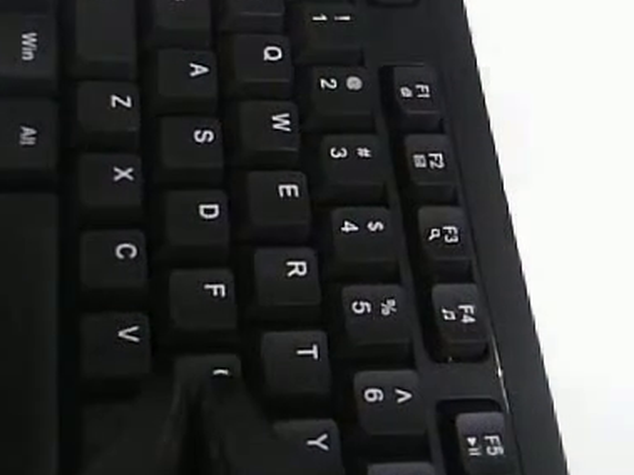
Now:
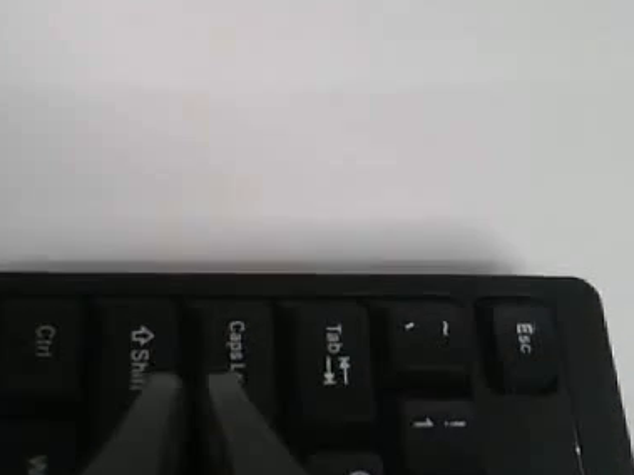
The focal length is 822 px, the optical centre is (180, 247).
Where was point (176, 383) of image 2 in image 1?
on the gripper
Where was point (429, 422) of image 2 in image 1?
[323, 17]
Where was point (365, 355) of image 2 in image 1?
out of view
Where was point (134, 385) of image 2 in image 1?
out of view
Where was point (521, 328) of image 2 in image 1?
out of view
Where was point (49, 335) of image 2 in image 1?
out of view
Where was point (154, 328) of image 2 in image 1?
out of view
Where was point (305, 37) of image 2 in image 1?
out of view
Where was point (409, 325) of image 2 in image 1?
out of view
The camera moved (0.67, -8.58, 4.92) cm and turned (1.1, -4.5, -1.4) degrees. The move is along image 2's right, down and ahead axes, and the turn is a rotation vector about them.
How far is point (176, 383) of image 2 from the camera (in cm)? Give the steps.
Match in image 1: it moves with the camera, so can't triangulate
Estimated depth ~ 11.2 cm
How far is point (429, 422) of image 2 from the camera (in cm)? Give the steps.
Match in image 1: (323, 17)
Lens distortion: small
With the camera's turn undone = (323, 17) rotated by (-1.1, 4.5, 1.4) degrees = (395, 35)
Disparity in y = 35 - 422 = -387 px
Pixels from centre = 35 - 247 = -212 px
Depth = (focal length * move down - pixels from centre * move ahead) / disparity = (822 * (-8.58) - (-212) * 4.92) / (-387) = (-7052.76 - (-1043.04)) / (-387) = -6009.72 / (-387) = 15.5 cm
